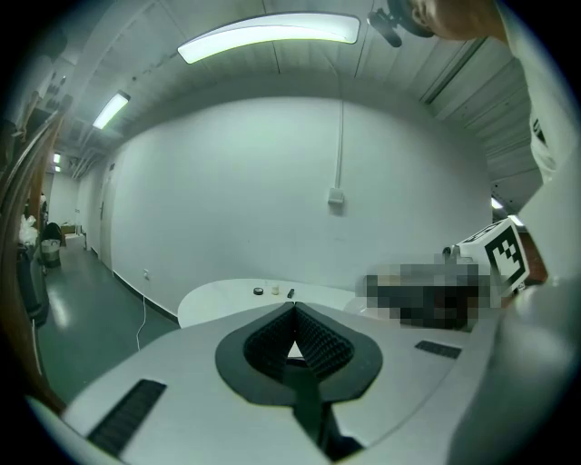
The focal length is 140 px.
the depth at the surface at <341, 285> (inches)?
32.6
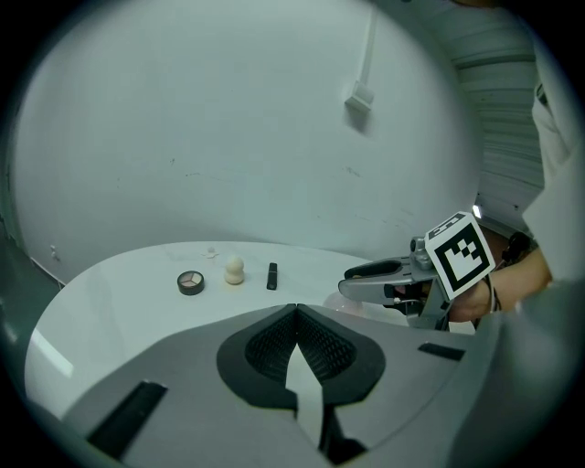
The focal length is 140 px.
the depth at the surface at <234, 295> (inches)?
9.4
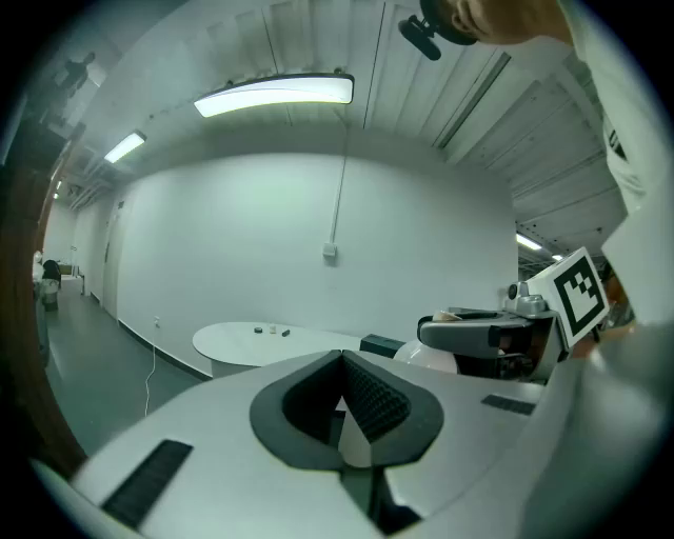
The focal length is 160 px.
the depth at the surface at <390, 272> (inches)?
43.7
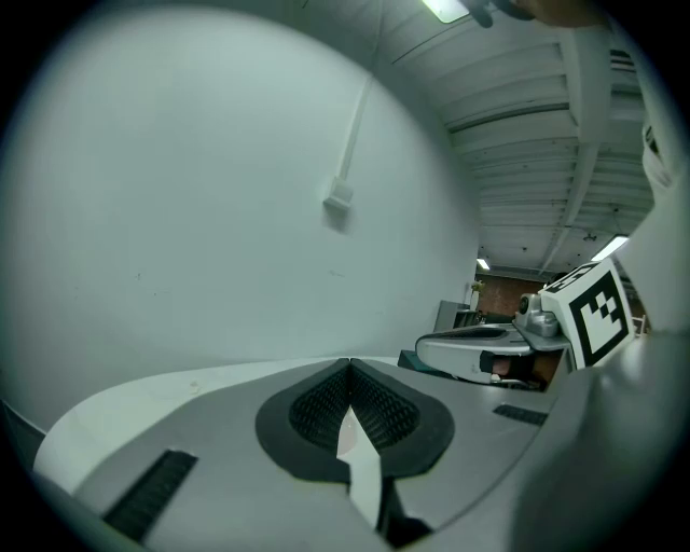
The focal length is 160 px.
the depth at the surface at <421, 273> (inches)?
34.4
